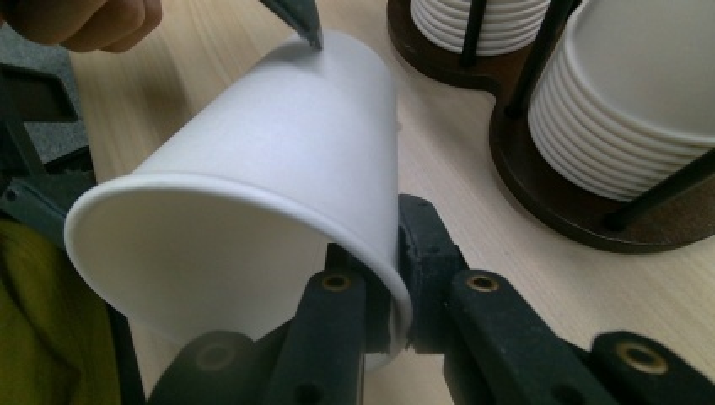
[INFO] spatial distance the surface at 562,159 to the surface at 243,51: 0.186 m
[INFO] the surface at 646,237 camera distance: 0.144 m
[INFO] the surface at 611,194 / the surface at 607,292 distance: 0.040 m
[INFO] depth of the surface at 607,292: 0.147 m
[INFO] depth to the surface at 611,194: 0.147 m
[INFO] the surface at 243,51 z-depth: 0.223 m
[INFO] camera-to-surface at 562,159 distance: 0.150 m
